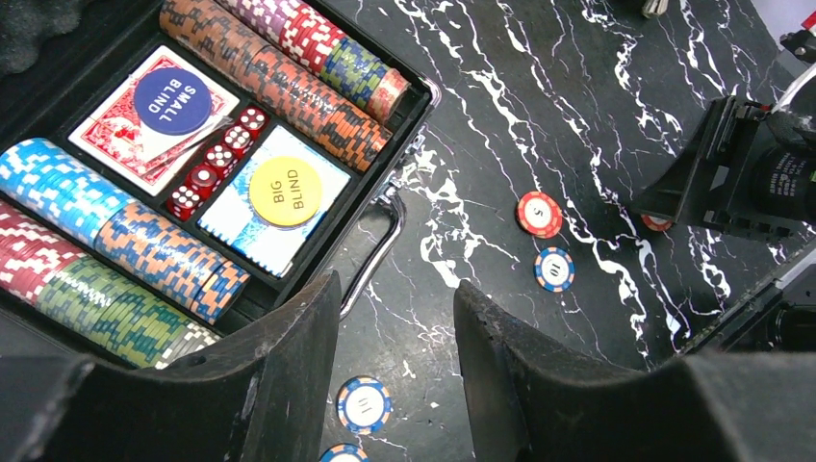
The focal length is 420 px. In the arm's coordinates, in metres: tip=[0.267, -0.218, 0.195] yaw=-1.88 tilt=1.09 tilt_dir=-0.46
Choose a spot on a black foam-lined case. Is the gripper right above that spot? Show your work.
Black foam-lined case: at (80, 60)
Spot straight below the gripper: (332, 301)
Error right in the image ≈ -0.169 m
Error up in the image ≈ 0.148 m
Image right, in the arm's axes = (cos(yaw), sin(yaw)) = (cos(-1.88), sin(-1.88)) = (-0.304, -0.953)
Image up, in the arm's axes = (-sin(yaw), cos(yaw)) = (0.953, -0.304)
Move = error right × image right + error up × image up = -0.169 × (-0.304, -0.953) + 0.148 × (0.953, -0.304) = (0.192, 0.116) m
Goal = tip + move = (0.267, -0.218) + (0.192, 0.116) = (0.459, -0.102) m
Distance to move = √(0.192² + 0.116²) = 0.224 m
Lined up (within 0.02 m)? 0.224 ≥ 0.02, so no
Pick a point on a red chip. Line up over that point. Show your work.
Red chip: at (539, 217)
Spot straight below the gripper: (332, 301)
Error right in the image ≈ 0.182 m
Error up in the image ≈ 0.076 m
Image right, in the arm's axes = (cos(yaw), sin(yaw)) = (cos(-1.88), sin(-1.88)) = (-0.304, -0.953)
Image up, in the arm's axes = (-sin(yaw), cos(yaw)) = (0.953, -0.304)
Move = error right × image right + error up × image up = 0.182 × (-0.304, -0.953) + 0.076 × (0.953, -0.304) = (0.017, -0.197) m
Goal = tip + move = (0.267, -0.218) + (0.017, -0.197) = (0.284, -0.415) m
Distance to move = √(0.017² + (-0.197)²) = 0.198 m
Lined up already (within 0.02 m)? 0.198 ≥ 0.02, so no
